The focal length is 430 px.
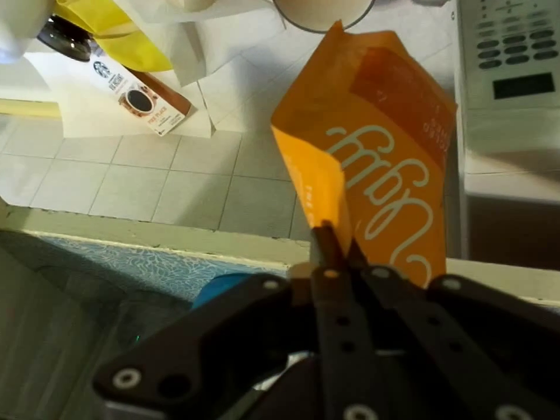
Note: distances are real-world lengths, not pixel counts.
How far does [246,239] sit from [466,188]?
0.183 metres

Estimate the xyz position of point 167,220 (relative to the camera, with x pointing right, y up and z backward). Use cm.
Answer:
(-17.7, -1.6, -66.3)

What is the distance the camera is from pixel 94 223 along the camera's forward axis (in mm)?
319

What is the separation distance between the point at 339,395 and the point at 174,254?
0.253 metres

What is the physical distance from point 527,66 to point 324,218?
266 mm

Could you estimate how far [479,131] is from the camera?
0.323m

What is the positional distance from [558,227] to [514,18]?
7.00 inches

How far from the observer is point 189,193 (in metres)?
0.686

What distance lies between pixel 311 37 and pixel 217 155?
10.05 inches

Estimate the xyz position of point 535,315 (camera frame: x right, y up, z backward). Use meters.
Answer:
(0.063, -0.026, -0.111)

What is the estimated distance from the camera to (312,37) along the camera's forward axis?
0.558 meters

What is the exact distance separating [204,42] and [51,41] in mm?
202

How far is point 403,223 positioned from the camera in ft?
0.580

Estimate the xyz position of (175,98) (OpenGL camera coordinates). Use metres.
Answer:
(-0.168, 0.179, -0.673)

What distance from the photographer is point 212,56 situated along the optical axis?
0.599m

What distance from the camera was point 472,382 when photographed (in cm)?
7.9

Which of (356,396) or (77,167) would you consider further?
(77,167)

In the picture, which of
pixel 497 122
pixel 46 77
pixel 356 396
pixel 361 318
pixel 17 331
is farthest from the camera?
pixel 46 77

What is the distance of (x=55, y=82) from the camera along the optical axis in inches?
27.98

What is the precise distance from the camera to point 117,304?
0.397 meters

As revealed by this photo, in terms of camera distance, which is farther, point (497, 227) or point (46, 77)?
point (46, 77)

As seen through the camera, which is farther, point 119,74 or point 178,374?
point 119,74

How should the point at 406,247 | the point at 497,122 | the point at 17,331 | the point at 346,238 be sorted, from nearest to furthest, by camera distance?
1. the point at 346,238
2. the point at 406,247
3. the point at 497,122
4. the point at 17,331
